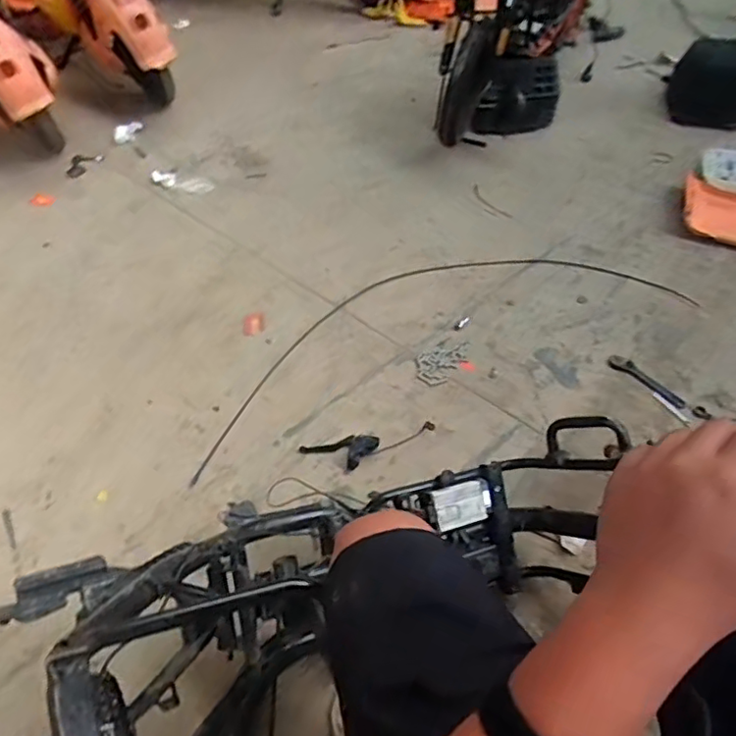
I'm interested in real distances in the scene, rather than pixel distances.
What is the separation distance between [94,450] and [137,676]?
462mm

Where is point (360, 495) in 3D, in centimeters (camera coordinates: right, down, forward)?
(-1.5, 25.5, 119.6)

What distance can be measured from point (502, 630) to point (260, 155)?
190.5cm

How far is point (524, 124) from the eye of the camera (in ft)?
7.395

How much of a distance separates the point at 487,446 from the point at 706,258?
40.29 inches

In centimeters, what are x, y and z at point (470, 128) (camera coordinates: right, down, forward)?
(36.0, -84.2, 208.9)

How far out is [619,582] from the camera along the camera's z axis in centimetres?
31.4

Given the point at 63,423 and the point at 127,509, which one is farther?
the point at 63,423

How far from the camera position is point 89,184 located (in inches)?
74.07

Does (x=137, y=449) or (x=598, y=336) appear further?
(x=598, y=336)

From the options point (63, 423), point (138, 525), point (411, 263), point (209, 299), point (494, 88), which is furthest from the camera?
point (494, 88)

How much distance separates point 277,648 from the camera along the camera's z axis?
898 mm

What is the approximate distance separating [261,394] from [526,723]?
3.695 feet

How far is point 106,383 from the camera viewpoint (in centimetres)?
139.4

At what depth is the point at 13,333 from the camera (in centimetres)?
150.3

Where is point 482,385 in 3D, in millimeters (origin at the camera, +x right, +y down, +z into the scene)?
(273, 41, 1422)

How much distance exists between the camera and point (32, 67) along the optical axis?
1729 mm

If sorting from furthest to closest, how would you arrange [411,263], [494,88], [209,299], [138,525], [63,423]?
[494,88]
[411,263]
[209,299]
[63,423]
[138,525]

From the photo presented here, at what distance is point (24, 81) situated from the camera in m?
1.724

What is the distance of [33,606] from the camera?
75.1 cm

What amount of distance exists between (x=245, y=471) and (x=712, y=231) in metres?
1.591

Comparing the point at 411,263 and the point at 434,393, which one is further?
the point at 411,263

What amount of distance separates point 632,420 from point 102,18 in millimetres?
2034
